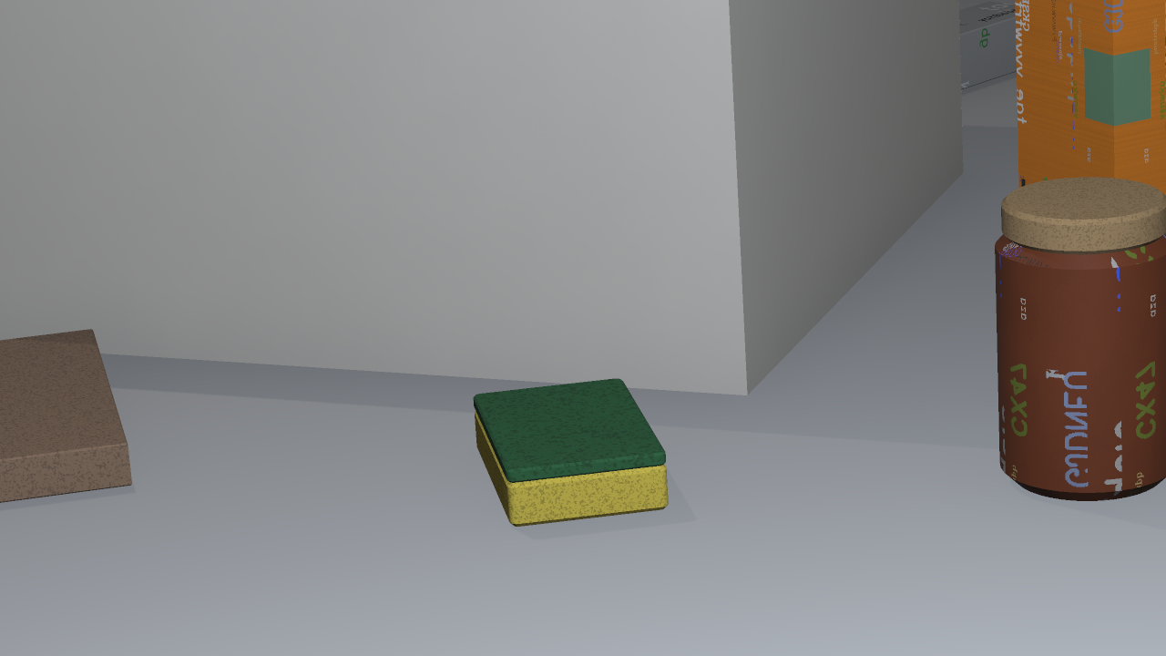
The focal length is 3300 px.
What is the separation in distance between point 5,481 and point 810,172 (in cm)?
42.6

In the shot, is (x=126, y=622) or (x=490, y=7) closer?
(x=126, y=622)

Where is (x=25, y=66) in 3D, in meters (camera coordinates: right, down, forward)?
(-0.276, -0.129, 1.634)

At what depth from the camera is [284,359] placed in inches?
64.27

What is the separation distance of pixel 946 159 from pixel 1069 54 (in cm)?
41.5

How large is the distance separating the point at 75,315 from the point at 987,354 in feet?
1.510

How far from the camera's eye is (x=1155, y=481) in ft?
4.561

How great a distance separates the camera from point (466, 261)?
157.9cm

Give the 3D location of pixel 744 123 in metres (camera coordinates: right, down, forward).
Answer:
(0.075, -0.094, 1.521)

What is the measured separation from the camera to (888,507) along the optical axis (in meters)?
1.398

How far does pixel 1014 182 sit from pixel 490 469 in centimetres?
53.1

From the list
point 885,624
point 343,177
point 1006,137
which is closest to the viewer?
point 885,624

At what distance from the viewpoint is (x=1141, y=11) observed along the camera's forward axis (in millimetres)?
1424

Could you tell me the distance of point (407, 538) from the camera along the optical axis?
1.397 metres

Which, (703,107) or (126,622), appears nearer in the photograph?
(126,622)

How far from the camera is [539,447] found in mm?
1417

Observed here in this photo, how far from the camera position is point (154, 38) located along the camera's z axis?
5.260 feet
